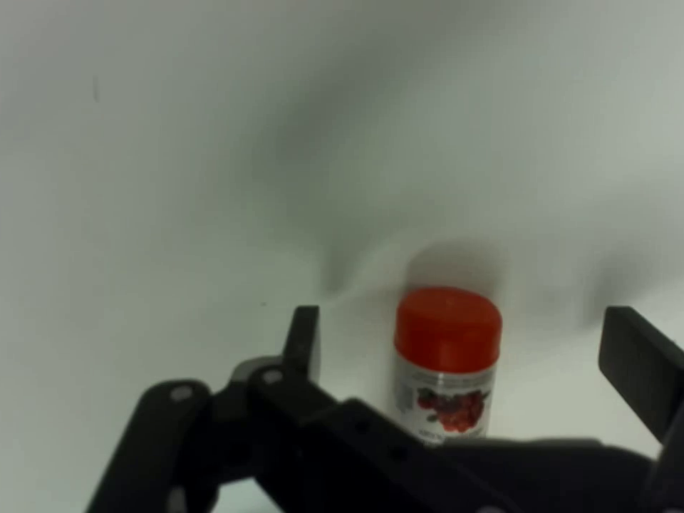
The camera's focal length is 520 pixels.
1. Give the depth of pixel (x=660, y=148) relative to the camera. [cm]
15.5 centimetres
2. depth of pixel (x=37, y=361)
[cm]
21.4 centimetres
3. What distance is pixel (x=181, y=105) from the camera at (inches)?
6.7 inches
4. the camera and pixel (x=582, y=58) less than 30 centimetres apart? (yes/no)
yes
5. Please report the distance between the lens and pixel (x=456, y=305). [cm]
16.8 centimetres
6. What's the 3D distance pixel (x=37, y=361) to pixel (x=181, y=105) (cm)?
12.3 centimetres
